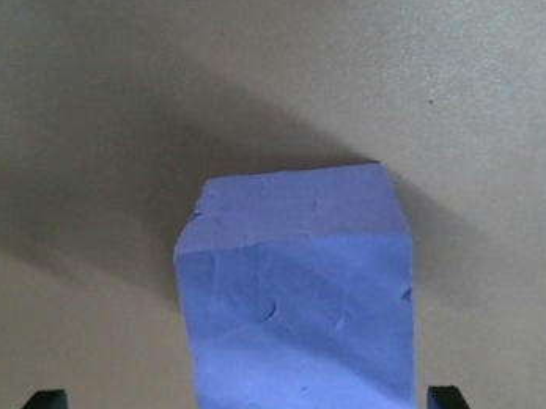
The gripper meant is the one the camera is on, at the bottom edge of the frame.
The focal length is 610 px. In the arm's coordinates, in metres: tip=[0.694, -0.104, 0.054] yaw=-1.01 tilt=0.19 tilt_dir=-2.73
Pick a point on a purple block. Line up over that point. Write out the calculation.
Purple block: at (296, 301)
Spot straight below the gripper: (249, 395)
Offset right in the image ≈ 0.012 m
Offset up in the image ≈ 0.029 m
Image right, in the arm's axes = (cos(yaw), sin(yaw)) = (cos(-1.01), sin(-1.01)) = (0.532, -0.847)
Image up, in the arm's axes = (-sin(yaw), cos(yaw)) = (0.847, 0.532)
Move = offset right * image right + offset up * image up = 0.012 * (0.532, -0.847) + 0.029 * (0.847, 0.532) = (0.031, 0.005) m
Target = tip + move = (0.694, -0.104) + (0.031, 0.005) = (0.725, -0.099) m
Distance to move = sqrt(0.031^2 + 0.005^2) = 0.031 m
Already lined up (within 0.02 m)? 0.031 >= 0.02, so no
